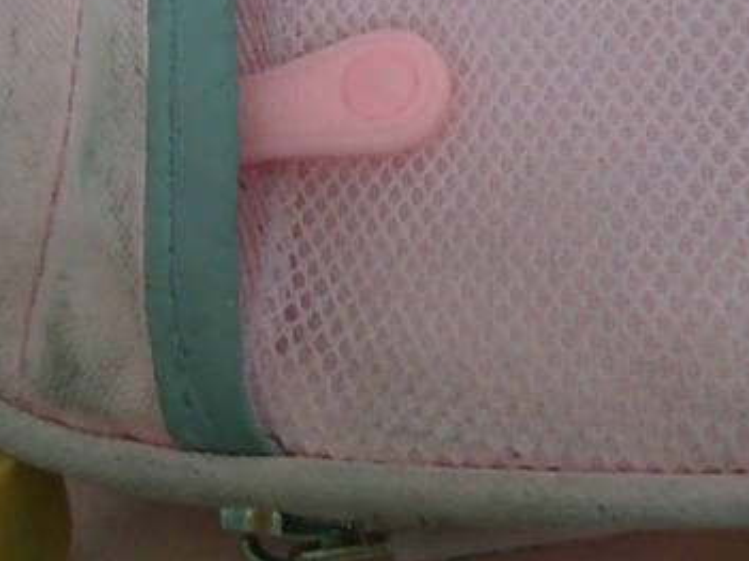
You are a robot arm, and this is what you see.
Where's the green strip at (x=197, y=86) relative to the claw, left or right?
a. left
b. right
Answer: a
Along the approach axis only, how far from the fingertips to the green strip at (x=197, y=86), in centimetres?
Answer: 1.4 centimetres.
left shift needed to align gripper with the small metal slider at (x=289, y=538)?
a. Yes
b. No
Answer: a
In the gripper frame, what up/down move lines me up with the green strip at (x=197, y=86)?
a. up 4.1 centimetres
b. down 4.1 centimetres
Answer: a
